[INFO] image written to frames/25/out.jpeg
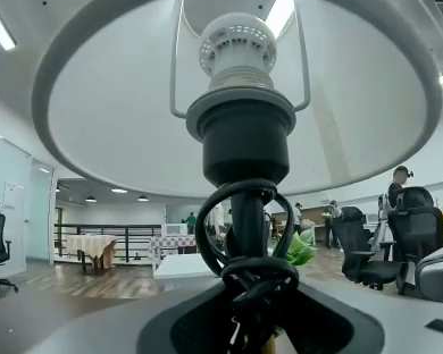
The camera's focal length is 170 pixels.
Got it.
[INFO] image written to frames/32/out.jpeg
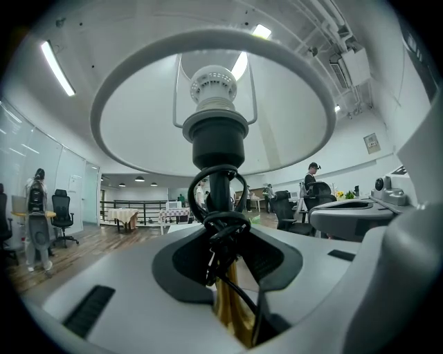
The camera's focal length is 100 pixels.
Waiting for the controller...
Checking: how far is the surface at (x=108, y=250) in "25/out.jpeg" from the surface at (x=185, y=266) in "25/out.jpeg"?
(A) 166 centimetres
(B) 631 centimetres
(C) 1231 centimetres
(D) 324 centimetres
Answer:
(D)
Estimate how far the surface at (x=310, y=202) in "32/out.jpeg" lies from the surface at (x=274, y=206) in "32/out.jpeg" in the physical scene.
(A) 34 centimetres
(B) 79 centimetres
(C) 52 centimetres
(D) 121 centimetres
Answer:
(B)
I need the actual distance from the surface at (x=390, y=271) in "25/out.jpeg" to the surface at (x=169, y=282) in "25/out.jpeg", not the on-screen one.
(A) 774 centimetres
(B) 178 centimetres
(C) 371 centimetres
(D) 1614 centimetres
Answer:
(B)
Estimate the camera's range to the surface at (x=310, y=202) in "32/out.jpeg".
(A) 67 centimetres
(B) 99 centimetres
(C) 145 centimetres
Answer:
(B)
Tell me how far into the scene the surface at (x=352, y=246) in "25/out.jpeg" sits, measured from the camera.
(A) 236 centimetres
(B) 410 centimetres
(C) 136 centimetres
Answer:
(C)
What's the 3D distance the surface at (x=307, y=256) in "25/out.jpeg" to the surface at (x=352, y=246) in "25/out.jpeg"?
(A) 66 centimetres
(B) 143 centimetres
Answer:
(B)
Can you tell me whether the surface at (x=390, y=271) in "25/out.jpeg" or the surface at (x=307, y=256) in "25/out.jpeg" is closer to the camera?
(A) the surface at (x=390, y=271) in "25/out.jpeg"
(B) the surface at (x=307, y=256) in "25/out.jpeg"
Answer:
(B)
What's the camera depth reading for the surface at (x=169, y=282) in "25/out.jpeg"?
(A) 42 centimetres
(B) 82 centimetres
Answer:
(B)
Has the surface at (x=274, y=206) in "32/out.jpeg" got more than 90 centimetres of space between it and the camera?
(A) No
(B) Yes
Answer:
(B)
